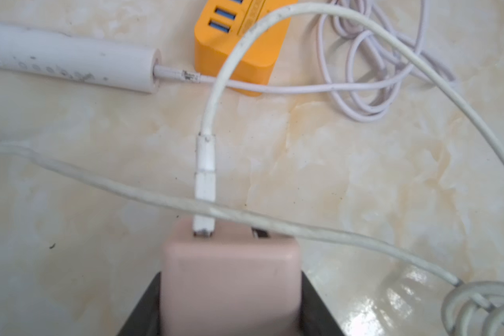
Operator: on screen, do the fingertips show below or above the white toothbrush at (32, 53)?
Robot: In the image, the fingertips are below the white toothbrush at (32, 53).
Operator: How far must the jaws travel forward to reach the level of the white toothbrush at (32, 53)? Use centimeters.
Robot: Roughly 8.1 cm.
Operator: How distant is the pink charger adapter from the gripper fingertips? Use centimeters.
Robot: 3.2 cm from the fingertips.
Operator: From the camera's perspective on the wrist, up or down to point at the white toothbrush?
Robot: Head up to aim at the white toothbrush.
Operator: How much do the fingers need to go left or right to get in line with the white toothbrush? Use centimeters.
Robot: I'd say 10.5 cm left.
